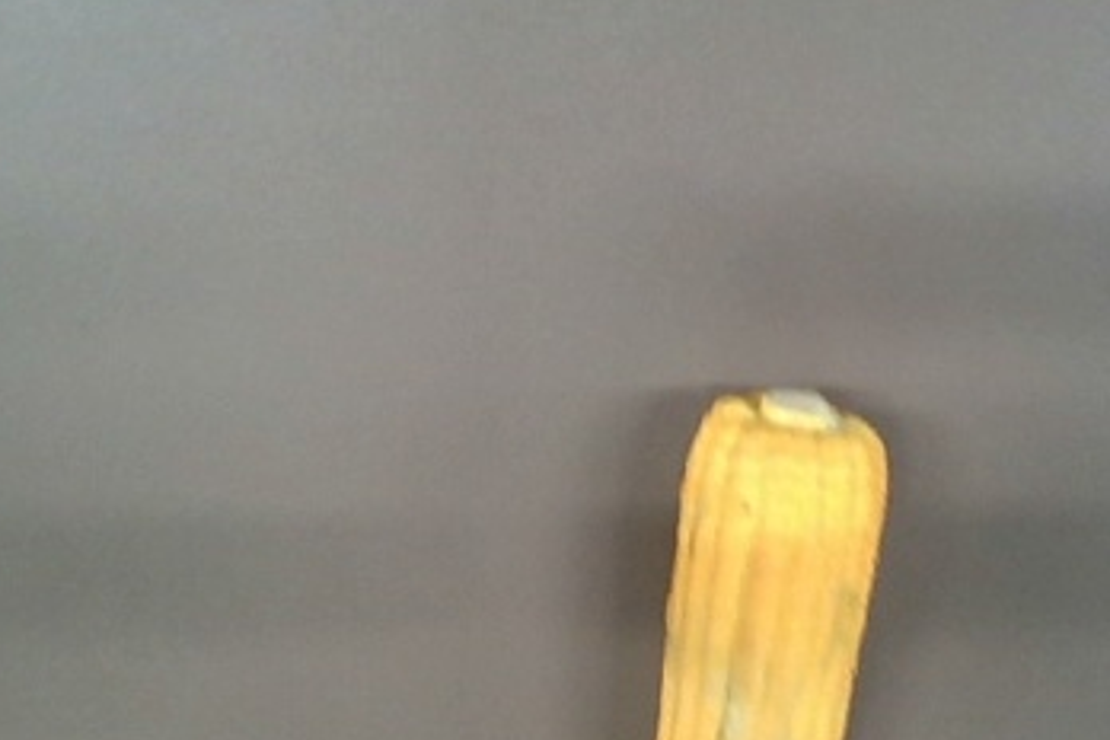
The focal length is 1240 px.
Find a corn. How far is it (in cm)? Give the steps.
Pixel: (786, 476)
Edges: (665, 669), (851, 700)
Size in the image = √((851 − 665)² + (700 − 669)²) = 189 px
True size ≈ 4.6 cm
Distance = focal length × true size / size in the image = 1240 × 4.6 / 189 = 30.2 cm
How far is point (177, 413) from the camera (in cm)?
32.8
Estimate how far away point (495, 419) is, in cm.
32.6
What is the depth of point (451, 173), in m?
0.311
